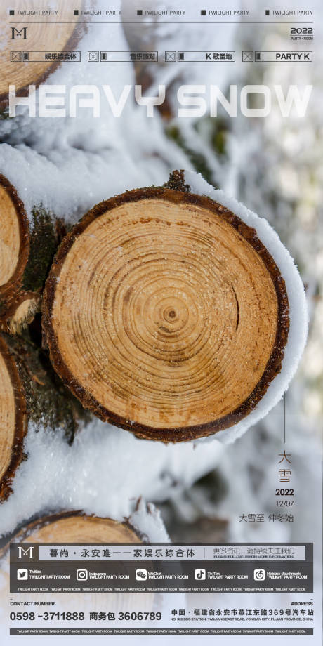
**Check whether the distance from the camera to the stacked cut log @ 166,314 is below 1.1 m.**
yes

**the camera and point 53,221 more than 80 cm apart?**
no

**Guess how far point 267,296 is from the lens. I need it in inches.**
19.8

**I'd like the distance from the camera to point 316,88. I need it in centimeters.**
59.6

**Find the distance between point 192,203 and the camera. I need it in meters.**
0.500

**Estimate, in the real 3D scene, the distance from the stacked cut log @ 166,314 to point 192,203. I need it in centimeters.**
11.2

